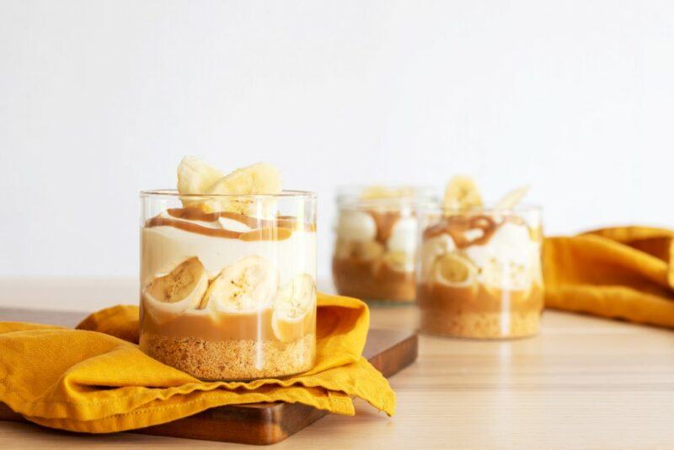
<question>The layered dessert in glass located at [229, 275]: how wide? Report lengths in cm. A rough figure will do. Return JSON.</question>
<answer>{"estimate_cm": 8}</answer>
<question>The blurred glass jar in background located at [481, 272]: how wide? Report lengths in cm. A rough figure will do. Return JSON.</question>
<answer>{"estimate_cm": 8}</answer>
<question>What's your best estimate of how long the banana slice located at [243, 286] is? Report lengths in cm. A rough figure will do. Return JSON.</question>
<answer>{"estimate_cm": 4}</answer>
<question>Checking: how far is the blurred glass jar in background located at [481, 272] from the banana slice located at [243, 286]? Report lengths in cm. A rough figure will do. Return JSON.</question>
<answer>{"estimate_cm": 28}</answer>
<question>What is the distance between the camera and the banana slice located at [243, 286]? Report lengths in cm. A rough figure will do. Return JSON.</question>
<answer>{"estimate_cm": 62}</answer>
